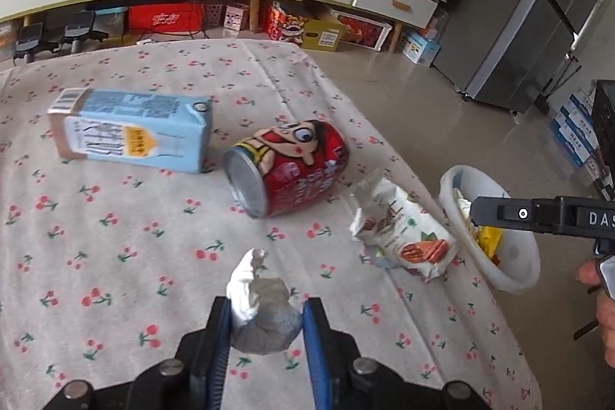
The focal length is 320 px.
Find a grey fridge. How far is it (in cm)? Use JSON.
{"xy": [490, 21], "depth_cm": 99.1}
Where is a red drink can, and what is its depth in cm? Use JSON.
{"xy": [278, 170], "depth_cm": 19.3}
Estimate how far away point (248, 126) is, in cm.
27.5
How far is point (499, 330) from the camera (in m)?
0.221
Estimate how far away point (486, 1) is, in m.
0.952
